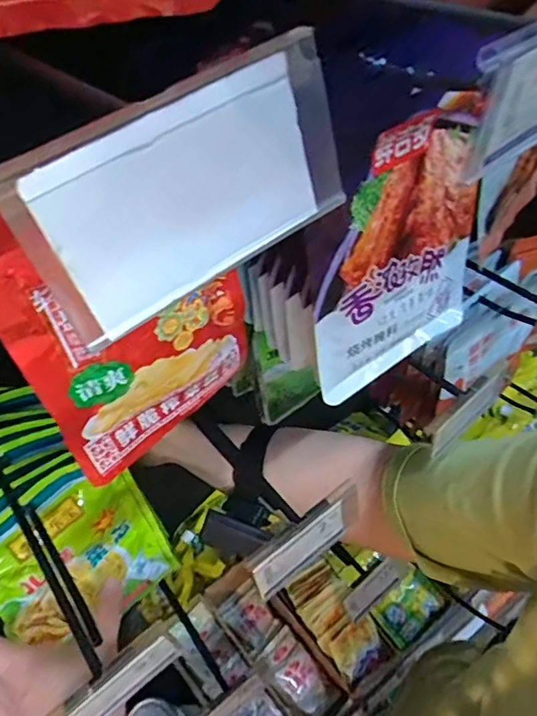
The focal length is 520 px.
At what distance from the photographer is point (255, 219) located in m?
0.132

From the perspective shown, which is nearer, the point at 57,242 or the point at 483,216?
the point at 57,242

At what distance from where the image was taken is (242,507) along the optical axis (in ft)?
1.509

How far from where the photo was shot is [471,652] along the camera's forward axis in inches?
20.46

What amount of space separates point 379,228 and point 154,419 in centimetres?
15.7

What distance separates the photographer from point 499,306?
0.454 m

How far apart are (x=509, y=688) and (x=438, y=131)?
1.032 feet

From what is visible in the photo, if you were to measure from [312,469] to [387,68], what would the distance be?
30.0 centimetres

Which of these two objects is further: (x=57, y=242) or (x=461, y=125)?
(x=461, y=125)

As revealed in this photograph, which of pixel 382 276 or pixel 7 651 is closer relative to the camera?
pixel 382 276

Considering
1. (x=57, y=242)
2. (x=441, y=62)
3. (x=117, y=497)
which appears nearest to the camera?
(x=57, y=242)

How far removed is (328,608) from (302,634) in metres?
0.061

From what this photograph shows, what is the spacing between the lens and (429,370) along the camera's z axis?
0.486 meters

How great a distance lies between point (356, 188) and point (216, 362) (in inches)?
4.64

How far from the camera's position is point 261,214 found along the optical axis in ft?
0.433

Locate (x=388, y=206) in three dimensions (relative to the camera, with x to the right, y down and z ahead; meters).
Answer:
(0.062, -0.078, 0.266)

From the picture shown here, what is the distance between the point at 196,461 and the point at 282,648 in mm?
567

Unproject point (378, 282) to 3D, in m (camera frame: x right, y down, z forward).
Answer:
(0.061, -0.041, 0.286)

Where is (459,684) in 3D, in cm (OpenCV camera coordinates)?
(16.1, 27.6, 43.9)

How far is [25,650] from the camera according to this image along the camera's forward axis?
1.163ft

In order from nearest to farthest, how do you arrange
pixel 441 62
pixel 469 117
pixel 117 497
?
pixel 441 62
pixel 469 117
pixel 117 497

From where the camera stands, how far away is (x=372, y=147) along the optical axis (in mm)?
241

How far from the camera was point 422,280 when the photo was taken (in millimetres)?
309
